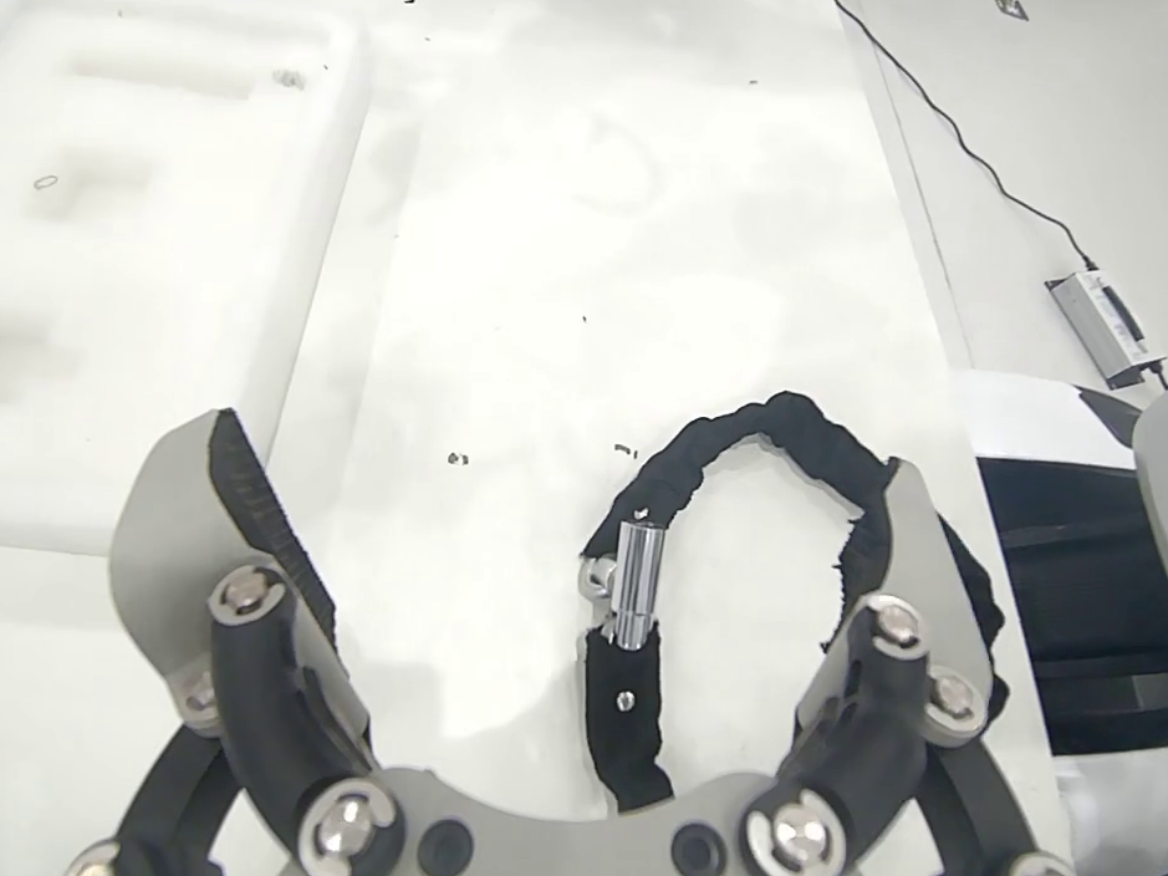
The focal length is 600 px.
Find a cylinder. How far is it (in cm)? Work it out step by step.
Position in the image: (636, 585)
Opposite edges: (628, 649), (642, 518)
Size in the image = √((642 - 628)² + (649 - 518)²) = 132 px
Real size ≈ 5.1 cm
Distance = focal length × real size / size in the image = 600 × 5.1 / 132 = 23.2 cm
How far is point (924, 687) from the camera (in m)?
0.079
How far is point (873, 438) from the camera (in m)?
0.327
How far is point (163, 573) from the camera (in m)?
0.085
